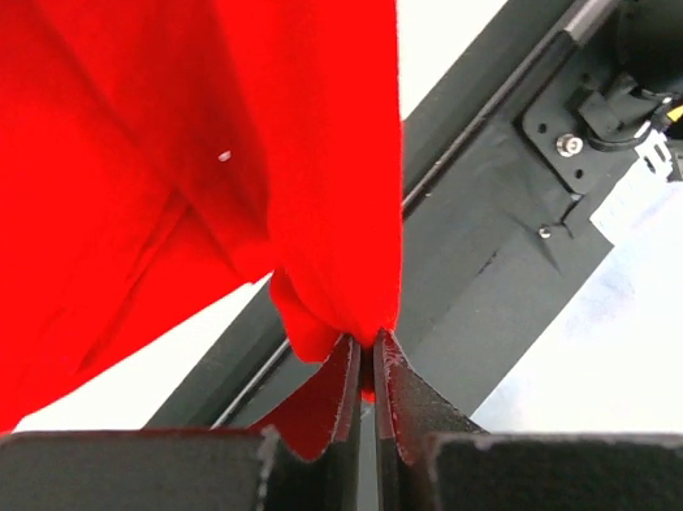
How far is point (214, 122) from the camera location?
23.6 cm

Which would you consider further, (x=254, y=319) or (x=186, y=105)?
(x=254, y=319)

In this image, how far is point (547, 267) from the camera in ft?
1.065

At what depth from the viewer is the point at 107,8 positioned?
0.715 feet

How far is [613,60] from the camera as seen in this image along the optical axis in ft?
0.980

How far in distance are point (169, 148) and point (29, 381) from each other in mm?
135

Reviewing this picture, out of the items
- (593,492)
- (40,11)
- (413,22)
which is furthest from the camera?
(413,22)

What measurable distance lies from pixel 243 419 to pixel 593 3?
320 mm

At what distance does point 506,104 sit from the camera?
0.298 metres

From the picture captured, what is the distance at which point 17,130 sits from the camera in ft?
0.760

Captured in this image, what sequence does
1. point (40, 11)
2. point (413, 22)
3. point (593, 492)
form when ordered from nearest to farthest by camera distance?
1. point (593, 492)
2. point (40, 11)
3. point (413, 22)

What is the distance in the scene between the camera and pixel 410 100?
0.936 feet

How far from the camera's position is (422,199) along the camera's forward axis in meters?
0.299

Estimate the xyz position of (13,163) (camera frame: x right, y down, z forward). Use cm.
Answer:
(-14.5, -4.1, 23.5)

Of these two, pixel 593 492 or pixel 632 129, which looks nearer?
pixel 593 492

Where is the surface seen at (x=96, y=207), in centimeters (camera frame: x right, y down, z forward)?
(-11.4, -2.2, 24.4)

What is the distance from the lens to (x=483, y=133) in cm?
29.9

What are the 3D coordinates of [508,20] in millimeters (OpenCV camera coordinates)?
(95, -135, 293)

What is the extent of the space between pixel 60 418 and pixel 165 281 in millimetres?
99

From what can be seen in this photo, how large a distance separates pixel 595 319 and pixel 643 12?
198mm

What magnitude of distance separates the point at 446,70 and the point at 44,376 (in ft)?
0.870

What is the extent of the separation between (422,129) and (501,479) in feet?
0.916

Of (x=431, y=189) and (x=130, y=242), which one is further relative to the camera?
(x=431, y=189)
